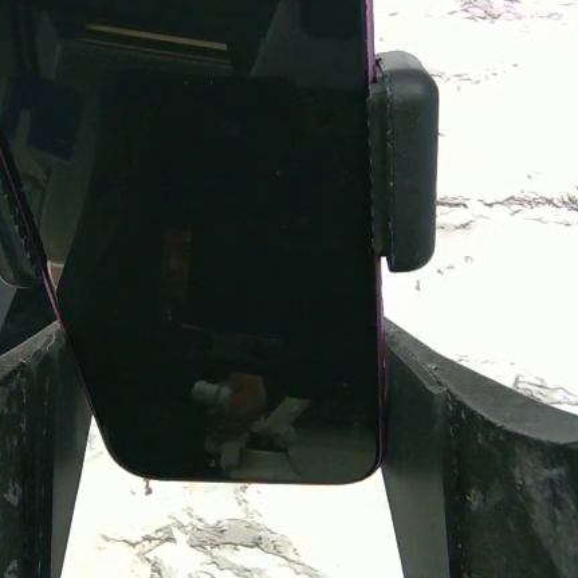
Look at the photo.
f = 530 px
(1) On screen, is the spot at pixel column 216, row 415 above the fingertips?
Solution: no
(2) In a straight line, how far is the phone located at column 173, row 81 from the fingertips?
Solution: 78 mm
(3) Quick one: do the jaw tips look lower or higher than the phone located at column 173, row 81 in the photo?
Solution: lower
